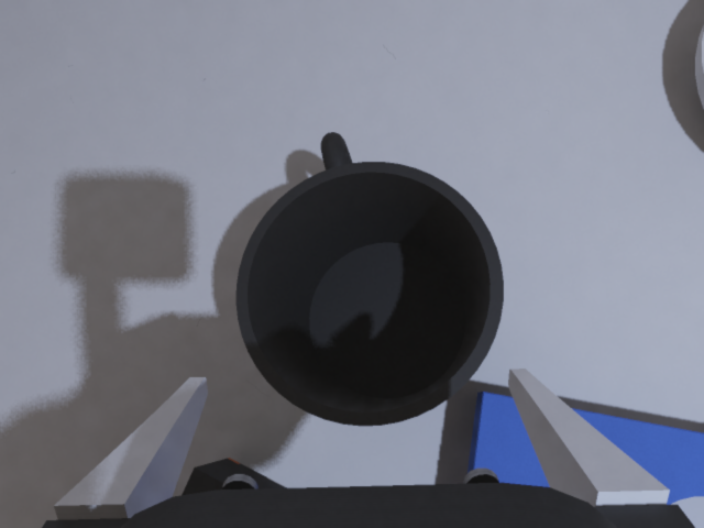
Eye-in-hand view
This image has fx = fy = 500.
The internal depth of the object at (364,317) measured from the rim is 7 cm.
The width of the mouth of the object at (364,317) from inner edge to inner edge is 8 cm.
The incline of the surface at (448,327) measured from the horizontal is 0°.
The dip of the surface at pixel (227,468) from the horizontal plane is 90°.
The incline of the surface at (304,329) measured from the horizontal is 85°.
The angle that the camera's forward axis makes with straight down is 18°.
